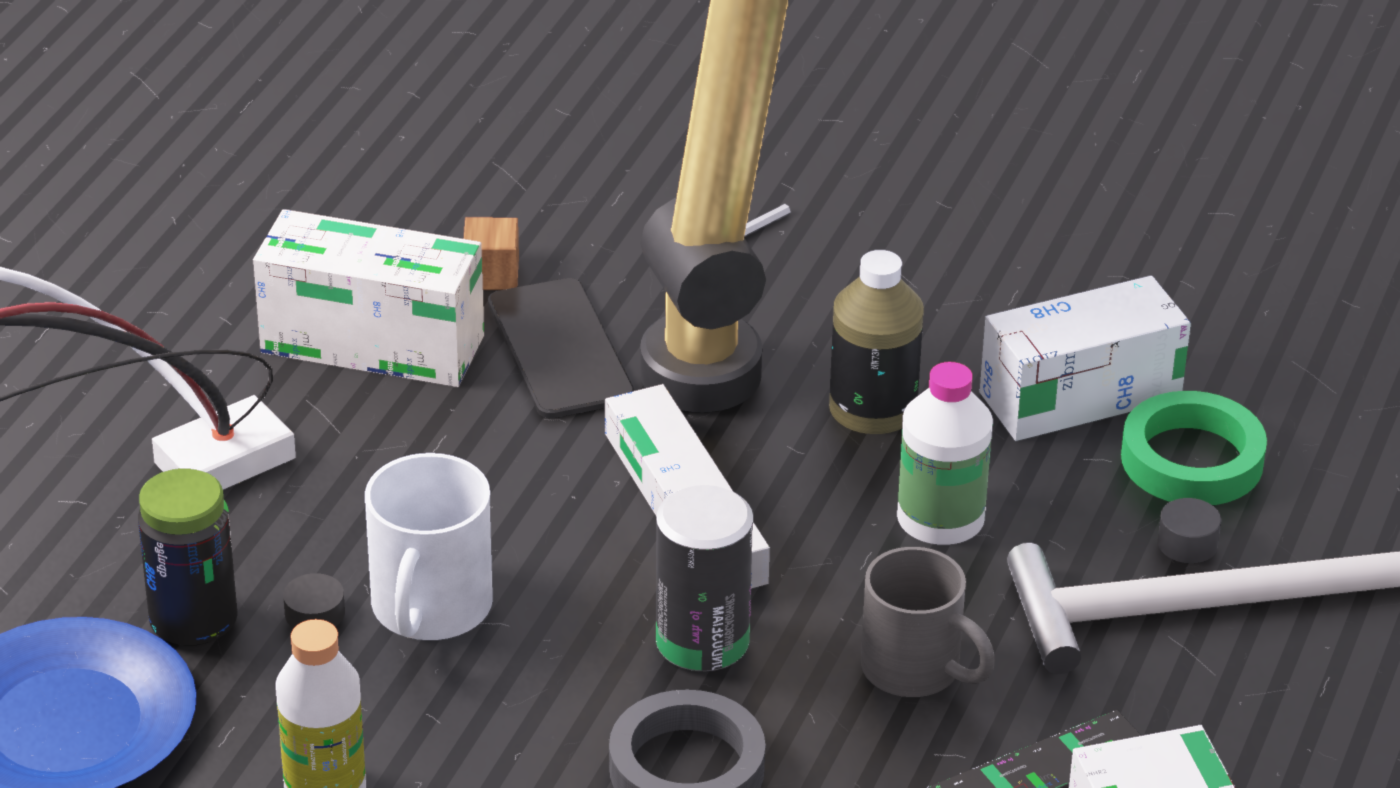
**Would you mind estimating how wide the roll of tape located at (1196, 416) is in m?**
0.10

**Quick one: the mug located at (429, 546) or the box located at (370, 297), which is bigger?**
box

**what length is the can located at (703, 577)
(in m)**
0.13

**How much jaw opening does the can located at (703, 577) require in m?**
0.06

